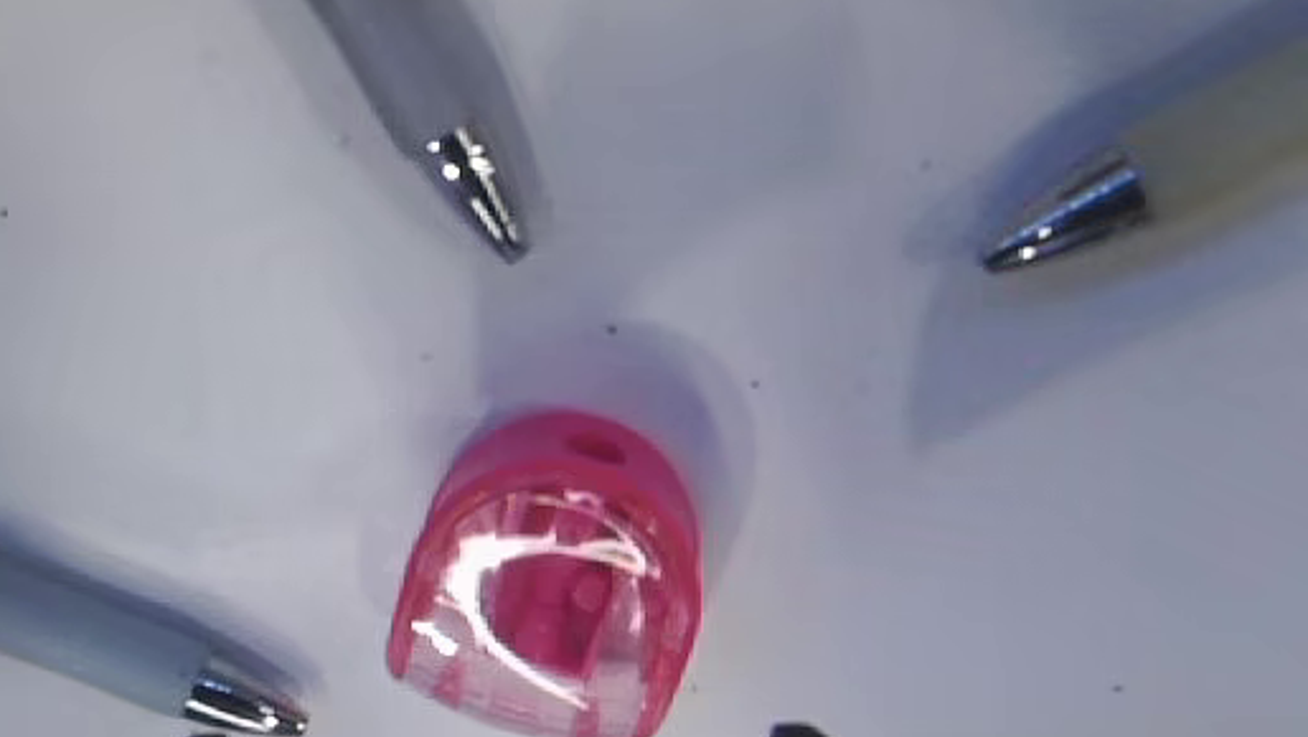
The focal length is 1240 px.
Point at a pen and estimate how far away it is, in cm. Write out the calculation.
Position in the image: (1192, 156)
Edge pixels: (1133, 129), (1178, 217)
Span in pixels = sqrt((1178 - 1133)**2 + (217 - 129)**2) = 99 px
True span ~ 1.0 cm
Depth = focal length * true span / span in pixels = 1240 * 1.0 / 99 = 12.5 cm
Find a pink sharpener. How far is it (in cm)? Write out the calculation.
Position in the image: (549, 608)
Edge pixels: (509, 729), (611, 422)
Span in pixels = sqrt((611 - 509)**2 + (729 - 422)**2) = 324 px
True span ~ 4.0 cm
Depth = focal length * true span / span in pixels = 1240 * 4.0 / 324 = 15.3 cm
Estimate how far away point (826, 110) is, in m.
0.14
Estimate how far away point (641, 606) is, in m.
0.15
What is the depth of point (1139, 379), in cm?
14.7
